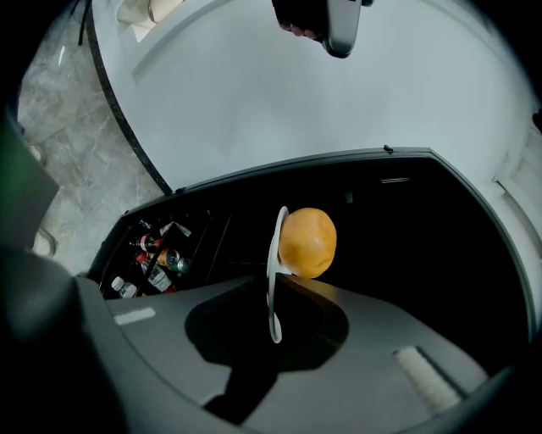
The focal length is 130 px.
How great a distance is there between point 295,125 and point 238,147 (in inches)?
8.27

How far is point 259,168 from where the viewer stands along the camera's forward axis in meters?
0.201

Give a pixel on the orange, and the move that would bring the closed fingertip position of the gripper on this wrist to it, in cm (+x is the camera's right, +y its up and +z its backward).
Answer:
[307, 242], offset (4.2, 2.6, -1.0)

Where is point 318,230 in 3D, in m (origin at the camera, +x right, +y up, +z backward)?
(0.046, -0.016, -0.120)

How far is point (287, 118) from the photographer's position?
33.4cm

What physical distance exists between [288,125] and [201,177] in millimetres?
425

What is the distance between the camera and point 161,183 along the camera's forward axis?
589 millimetres

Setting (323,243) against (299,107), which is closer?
(323,243)

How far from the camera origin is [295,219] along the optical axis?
4.99 inches

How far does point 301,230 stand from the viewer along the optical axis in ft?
0.392

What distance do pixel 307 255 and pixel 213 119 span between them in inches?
19.21

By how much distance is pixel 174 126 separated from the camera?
36.8 centimetres

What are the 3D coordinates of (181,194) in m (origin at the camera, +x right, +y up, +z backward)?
(-0.188, 0.042, -0.235)

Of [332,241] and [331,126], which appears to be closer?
[332,241]

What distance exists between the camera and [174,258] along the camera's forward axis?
0.356 m

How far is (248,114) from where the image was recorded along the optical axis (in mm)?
335

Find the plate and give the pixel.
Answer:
(273, 264)

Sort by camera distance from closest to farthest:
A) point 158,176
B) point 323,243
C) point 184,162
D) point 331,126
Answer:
point 323,243
point 331,126
point 184,162
point 158,176

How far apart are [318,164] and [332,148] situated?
30.0 centimetres
